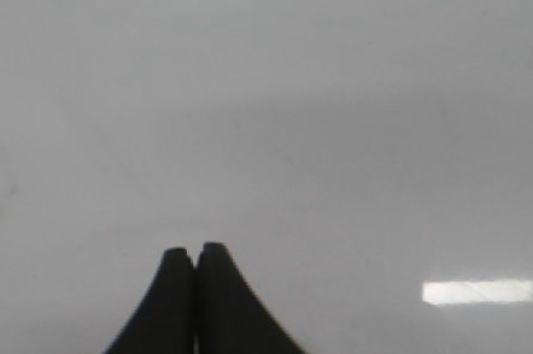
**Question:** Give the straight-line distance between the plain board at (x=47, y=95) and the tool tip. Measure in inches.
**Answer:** 4.5 in

